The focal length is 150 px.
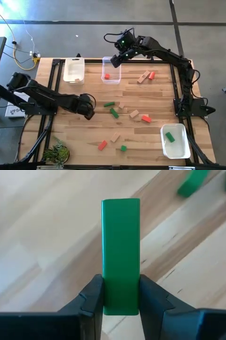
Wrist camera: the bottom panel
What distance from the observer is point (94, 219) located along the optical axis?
0.17m

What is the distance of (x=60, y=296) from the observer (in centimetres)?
16.0

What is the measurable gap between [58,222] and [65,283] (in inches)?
2.63

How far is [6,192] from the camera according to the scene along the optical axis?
16.4 centimetres

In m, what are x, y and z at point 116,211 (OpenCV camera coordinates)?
(0.002, -0.025, 0.090)

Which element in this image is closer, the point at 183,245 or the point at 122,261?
the point at 122,261

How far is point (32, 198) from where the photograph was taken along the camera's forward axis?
6.47 inches

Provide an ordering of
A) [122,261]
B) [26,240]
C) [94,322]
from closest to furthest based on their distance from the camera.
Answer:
[94,322] → [122,261] → [26,240]

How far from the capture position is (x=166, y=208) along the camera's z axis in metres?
0.17

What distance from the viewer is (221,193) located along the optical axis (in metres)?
0.17

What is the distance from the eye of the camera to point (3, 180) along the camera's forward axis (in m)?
0.16

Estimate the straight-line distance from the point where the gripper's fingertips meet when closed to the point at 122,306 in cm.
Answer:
2.0

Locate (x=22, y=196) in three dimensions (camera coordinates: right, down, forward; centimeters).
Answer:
(-10.0, -6.4, 16.4)

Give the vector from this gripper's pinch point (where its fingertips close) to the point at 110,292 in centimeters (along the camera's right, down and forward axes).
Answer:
(-0.7, 0.2, -1.7)

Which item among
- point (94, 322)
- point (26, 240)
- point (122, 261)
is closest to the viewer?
point (94, 322)

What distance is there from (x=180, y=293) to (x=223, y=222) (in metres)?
0.09

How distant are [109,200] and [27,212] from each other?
11.9 cm

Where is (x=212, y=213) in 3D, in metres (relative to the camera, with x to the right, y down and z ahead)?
(0.108, -0.045, 0.169)

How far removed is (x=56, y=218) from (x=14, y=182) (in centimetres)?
6.3

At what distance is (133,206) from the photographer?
0.09 metres

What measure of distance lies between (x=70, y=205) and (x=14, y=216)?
6.3 centimetres

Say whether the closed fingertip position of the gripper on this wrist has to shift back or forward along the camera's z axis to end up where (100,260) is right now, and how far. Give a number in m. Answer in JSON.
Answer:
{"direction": "forward", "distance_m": 0.053}

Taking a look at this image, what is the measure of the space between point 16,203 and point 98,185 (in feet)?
0.31

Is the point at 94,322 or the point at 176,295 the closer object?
the point at 94,322

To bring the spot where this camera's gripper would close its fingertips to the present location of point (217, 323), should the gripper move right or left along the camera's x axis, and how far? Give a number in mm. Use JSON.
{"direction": "right", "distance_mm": 21}

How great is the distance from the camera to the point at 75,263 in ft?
0.53

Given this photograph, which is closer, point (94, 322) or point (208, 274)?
point (94, 322)
